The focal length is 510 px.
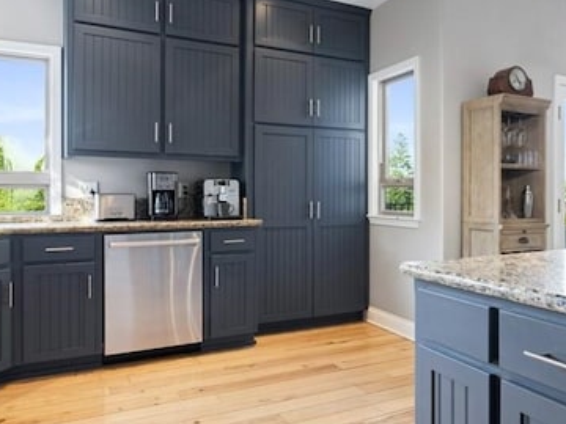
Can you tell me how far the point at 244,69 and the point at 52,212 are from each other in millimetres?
1785

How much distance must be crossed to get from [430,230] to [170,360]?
2.04 m

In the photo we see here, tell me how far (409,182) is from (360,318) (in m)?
1.30

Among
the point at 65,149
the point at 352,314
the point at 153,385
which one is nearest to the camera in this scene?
the point at 153,385

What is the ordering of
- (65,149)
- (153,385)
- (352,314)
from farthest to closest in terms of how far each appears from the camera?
(352,314)
(65,149)
(153,385)

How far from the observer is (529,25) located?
3852mm

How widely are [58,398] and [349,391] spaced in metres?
1.63

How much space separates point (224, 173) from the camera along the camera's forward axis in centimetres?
432

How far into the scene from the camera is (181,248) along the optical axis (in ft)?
11.8

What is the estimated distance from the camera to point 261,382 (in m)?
3.15

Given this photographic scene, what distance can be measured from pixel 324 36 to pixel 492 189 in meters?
1.94

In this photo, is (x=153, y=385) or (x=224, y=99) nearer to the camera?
(x=153, y=385)

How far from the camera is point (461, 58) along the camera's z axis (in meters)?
3.59

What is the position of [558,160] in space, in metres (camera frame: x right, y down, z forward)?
(2.27, -0.42, 4.01)

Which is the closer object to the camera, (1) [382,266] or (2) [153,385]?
(2) [153,385]

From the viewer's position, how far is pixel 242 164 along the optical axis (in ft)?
13.5

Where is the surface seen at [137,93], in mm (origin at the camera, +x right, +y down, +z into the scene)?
(-1035, -861, 3788)

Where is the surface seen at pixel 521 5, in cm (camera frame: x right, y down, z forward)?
(187, -162, 381)

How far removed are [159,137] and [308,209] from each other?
1303 mm

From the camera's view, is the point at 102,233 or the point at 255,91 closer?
the point at 102,233

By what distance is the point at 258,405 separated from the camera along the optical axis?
110 inches

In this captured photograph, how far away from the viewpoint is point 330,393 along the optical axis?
2.94 meters

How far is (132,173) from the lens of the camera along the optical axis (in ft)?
13.4
